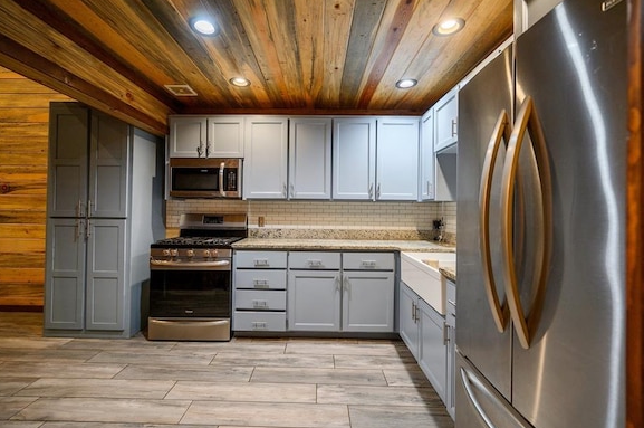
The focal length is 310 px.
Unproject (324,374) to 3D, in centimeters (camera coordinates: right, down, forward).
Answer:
(1, 122, 240)

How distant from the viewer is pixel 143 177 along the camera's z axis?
10.4ft

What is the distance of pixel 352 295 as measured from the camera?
9.95 ft

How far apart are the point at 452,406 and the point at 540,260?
4.43 feet

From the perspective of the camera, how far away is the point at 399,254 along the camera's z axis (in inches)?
119

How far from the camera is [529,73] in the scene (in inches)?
34.6

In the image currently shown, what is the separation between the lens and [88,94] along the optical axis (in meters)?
2.14

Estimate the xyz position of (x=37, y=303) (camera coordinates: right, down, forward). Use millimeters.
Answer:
(-3333, 1043, 3583)

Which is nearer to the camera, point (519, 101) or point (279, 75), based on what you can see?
point (519, 101)

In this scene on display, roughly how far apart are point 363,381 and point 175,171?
2.64 metres

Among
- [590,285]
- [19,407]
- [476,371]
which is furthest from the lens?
[19,407]

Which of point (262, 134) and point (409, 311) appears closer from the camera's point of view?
point (409, 311)

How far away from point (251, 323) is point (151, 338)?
948mm

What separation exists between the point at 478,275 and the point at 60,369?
304 cm

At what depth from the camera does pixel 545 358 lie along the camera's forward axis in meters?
0.82

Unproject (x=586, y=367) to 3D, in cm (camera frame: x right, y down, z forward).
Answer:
(58, 33, 71)

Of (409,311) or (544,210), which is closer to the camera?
(544,210)

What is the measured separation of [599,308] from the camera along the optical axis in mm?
677

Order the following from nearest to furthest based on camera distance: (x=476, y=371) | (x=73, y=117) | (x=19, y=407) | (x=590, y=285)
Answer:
1. (x=590, y=285)
2. (x=476, y=371)
3. (x=19, y=407)
4. (x=73, y=117)

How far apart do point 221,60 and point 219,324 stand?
230cm

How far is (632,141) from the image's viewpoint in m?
0.46

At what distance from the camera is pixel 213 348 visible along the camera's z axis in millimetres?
2832

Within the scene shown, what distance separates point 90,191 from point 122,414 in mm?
2071
